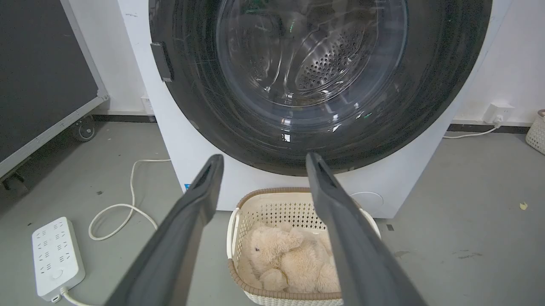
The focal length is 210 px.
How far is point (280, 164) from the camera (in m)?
0.435
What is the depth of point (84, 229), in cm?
61.5
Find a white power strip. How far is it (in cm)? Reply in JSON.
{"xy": [59, 270], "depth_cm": 48.8}
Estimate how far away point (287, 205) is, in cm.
54.9
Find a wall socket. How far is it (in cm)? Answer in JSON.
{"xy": [500, 109], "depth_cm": 89.2}
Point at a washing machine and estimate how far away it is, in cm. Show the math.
Position in the image: (334, 77)
Edge pixels: (153, 109), (456, 109)
Size in the image = 456 - 153 = 303 px
True size ≈ 58.9 cm
Depth = focal length × true size / size in the image = 210 × 58.9 / 303 = 40.8 cm
